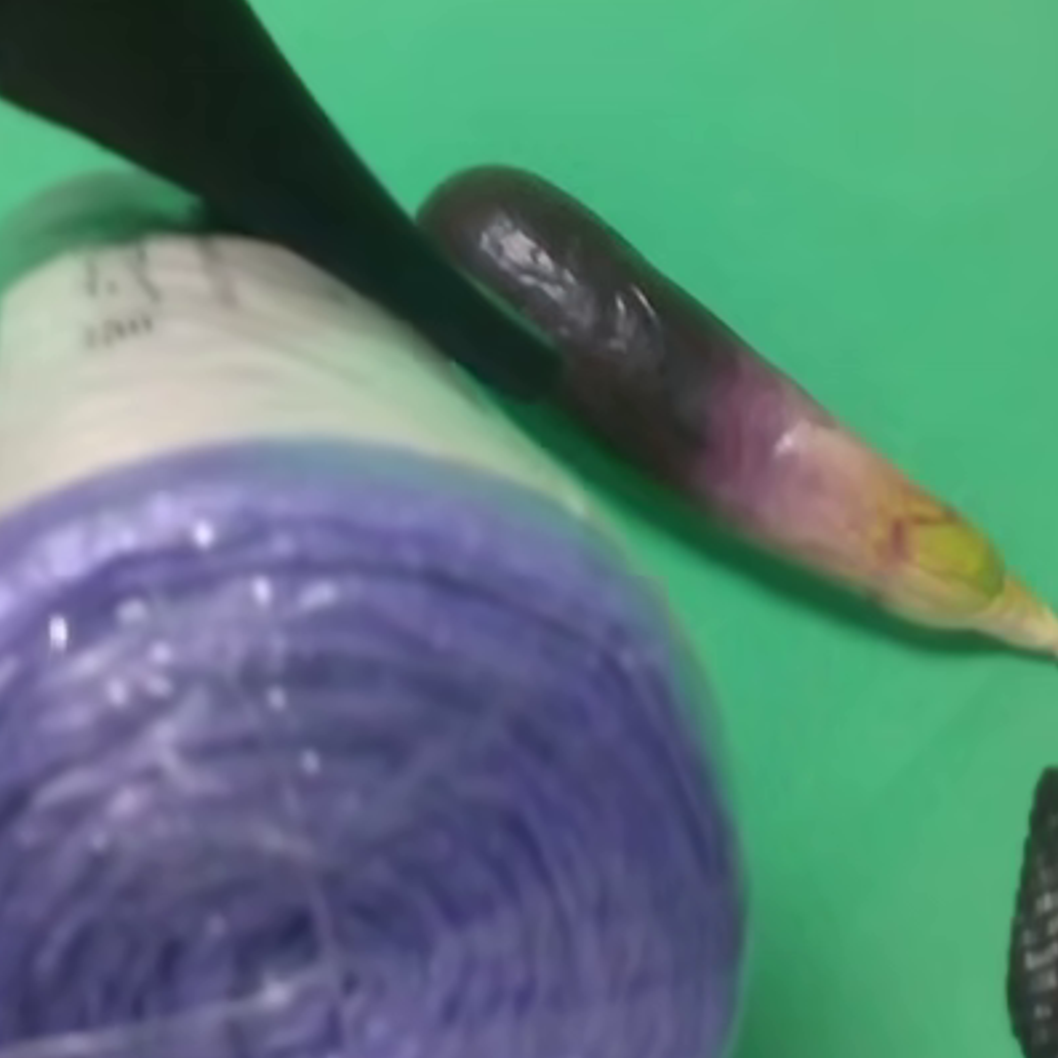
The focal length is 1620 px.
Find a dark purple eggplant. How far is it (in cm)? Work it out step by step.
Position in the image: (675, 355)
Edge pixels: (435, 193), (979, 639)
Size in pixels = √((979 - 435)² + (639 - 193)²) = 703 px
True size ≈ 15.9 cm
Depth = focal length · true size / size in pixels = 1620 · 15.9 / 703 = 36.6 cm
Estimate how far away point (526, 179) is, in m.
0.378
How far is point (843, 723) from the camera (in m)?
0.373
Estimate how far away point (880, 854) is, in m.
0.368
